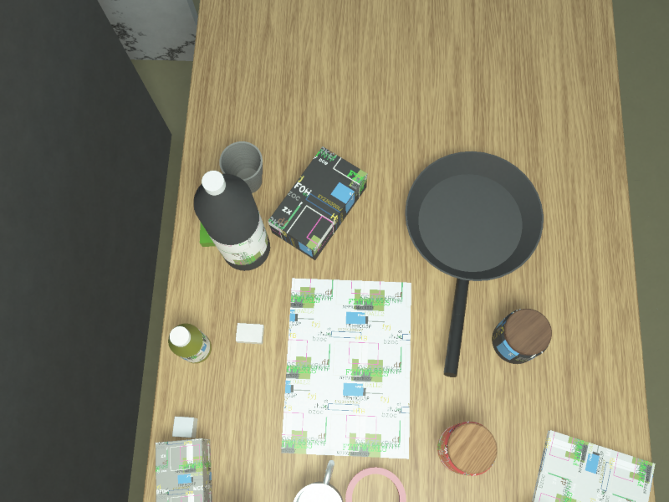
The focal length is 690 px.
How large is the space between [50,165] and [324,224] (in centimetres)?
57.9

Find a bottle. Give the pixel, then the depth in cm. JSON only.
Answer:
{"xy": [190, 343], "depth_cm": 108.5}

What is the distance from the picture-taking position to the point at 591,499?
1.09 m

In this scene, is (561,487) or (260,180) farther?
(260,180)

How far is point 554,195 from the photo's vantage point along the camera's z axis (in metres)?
1.25

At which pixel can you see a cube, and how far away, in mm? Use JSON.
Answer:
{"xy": [185, 427], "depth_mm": 1119}

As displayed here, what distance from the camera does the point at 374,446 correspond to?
1134 millimetres

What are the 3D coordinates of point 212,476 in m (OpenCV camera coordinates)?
(-0.199, 0.369, 1.126)

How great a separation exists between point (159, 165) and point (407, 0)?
1.00 metres

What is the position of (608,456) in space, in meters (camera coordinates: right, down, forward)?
(0.441, 0.331, 1.108)

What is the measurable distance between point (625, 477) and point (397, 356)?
407 mm

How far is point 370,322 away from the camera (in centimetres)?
119.3

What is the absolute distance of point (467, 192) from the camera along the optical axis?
1254mm

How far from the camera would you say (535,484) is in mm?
1111

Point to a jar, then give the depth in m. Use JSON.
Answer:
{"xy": [522, 335], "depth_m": 1.081}

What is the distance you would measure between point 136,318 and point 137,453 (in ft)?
1.25

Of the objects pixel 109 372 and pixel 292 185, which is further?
pixel 109 372

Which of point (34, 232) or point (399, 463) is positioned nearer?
point (399, 463)

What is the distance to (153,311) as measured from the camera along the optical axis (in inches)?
80.29

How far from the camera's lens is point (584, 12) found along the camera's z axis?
1362mm
